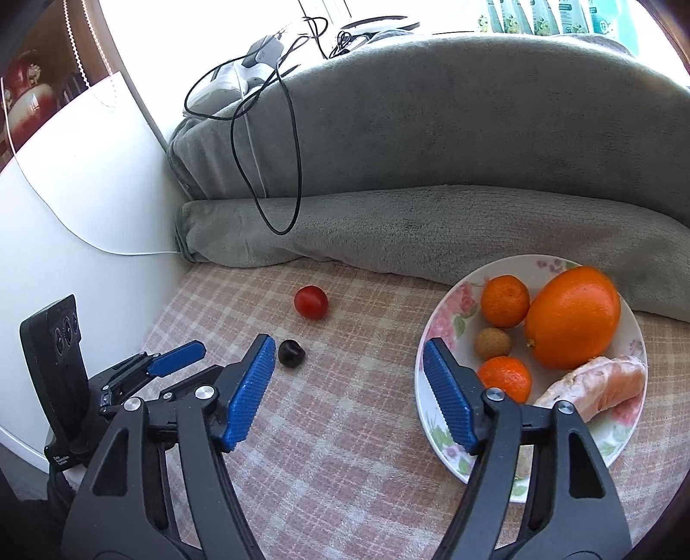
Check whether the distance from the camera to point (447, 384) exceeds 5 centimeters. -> Yep.
